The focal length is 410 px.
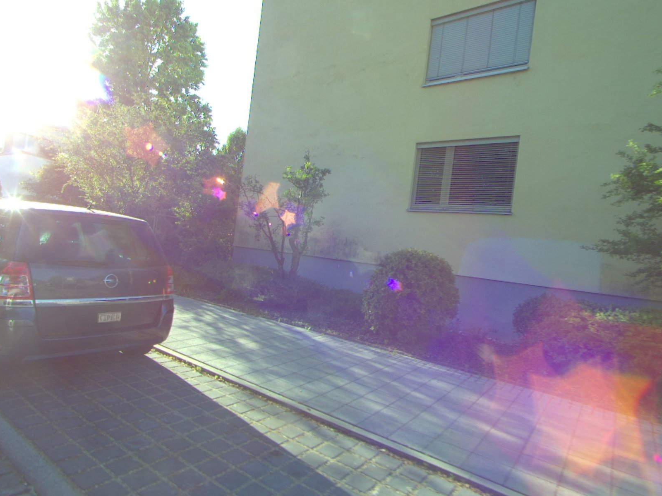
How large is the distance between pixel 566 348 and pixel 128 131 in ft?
36.9

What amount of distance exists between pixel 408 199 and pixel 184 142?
664 cm

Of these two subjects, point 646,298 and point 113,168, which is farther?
point 113,168

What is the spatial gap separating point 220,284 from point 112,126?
16.7 ft

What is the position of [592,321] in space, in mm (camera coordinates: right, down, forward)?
(3328, 907, 5269)

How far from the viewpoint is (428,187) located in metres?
9.23

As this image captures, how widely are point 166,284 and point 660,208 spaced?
6.20m

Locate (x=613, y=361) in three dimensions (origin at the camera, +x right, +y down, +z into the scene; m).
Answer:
(3.31, 1.28, 4.84)

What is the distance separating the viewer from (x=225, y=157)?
27503mm

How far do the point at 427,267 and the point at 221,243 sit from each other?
7.30 meters

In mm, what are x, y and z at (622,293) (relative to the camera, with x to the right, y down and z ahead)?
(4878, 743, 6930)

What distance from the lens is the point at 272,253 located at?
11.8 metres

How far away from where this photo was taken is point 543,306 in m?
6.21

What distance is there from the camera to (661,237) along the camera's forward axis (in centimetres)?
584

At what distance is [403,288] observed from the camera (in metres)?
6.12

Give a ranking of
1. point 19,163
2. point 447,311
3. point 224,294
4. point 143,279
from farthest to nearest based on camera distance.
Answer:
point 19,163
point 224,294
point 447,311
point 143,279

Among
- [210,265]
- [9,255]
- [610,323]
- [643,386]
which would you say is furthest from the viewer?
[210,265]

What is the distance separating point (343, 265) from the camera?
406 inches

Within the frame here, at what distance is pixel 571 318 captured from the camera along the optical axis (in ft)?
18.2

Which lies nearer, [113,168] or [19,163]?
[113,168]

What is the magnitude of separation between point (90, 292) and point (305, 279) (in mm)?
6377

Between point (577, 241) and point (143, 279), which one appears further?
point (577, 241)

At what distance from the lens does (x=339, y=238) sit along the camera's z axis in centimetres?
1048
